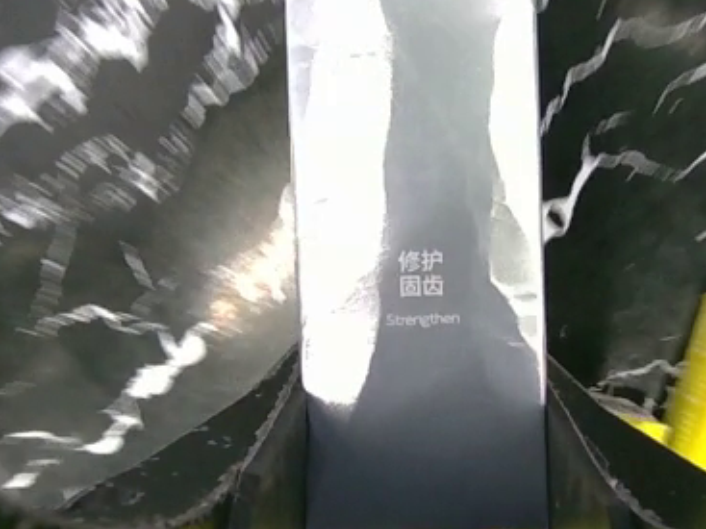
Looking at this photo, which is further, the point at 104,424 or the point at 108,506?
the point at 104,424

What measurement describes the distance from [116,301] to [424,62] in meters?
0.17

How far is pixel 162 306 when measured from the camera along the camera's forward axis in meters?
0.25

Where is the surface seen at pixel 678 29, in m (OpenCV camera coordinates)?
(0.098, -0.071, 0.218)

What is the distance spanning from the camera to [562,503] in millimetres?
106

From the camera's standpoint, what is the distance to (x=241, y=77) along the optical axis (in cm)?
25.0

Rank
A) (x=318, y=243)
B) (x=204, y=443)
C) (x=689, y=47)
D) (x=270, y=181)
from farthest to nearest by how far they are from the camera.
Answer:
(x=270, y=181)
(x=689, y=47)
(x=318, y=243)
(x=204, y=443)

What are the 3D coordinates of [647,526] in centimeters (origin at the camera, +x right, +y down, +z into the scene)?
(2.5, 2.3, 6.3)

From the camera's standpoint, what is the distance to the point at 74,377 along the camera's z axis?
0.26 meters

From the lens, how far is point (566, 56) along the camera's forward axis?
226mm

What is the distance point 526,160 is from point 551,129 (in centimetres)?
11.7

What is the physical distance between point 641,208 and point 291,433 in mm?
151

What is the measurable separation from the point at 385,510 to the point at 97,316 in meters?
0.17

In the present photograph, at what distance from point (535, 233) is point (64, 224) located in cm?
19.2

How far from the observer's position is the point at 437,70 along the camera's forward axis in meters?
0.12

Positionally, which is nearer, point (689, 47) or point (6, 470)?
point (689, 47)

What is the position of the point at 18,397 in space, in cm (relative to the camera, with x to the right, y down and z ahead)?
(-11.1, 4.4, 26.4)

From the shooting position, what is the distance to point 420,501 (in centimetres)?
11.5

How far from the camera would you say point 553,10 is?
0.23 metres

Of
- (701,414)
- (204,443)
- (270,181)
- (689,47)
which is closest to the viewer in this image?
(204,443)

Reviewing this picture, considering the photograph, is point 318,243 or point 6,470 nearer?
point 318,243

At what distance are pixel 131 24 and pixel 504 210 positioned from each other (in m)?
0.19

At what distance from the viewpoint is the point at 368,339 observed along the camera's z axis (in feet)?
0.38
